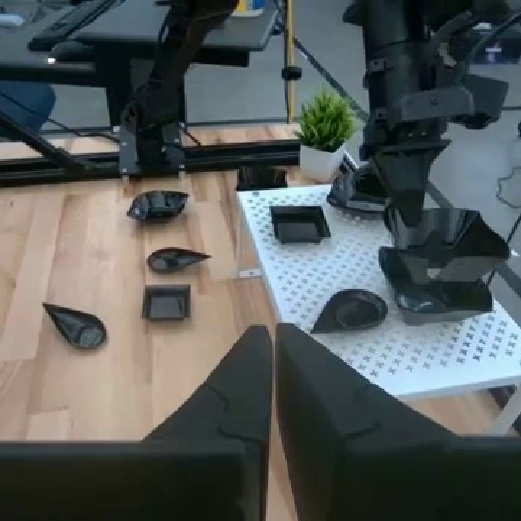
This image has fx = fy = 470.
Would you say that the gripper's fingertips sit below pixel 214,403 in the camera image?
Nope.
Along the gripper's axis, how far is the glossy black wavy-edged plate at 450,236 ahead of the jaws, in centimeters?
Roughly 28.5 cm.
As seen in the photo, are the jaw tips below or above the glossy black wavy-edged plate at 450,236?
Below.
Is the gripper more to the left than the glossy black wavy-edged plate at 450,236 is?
Yep
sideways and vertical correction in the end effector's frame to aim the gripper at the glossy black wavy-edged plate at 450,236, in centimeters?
Right 17.7 cm / down 6.3 cm.
